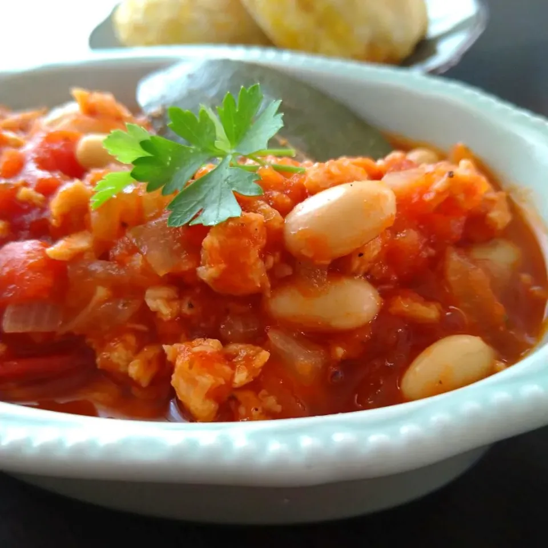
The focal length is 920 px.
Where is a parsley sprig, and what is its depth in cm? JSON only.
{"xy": [201, 150], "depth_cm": 14.0}
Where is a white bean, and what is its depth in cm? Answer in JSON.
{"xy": [325, 304], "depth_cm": 13.5}
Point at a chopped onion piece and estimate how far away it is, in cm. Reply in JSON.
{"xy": [103, 312], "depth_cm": 14.0}
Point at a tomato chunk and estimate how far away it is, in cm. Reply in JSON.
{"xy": [59, 153], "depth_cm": 16.4}
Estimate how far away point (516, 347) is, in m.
0.14
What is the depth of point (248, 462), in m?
0.11
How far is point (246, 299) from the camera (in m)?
0.14
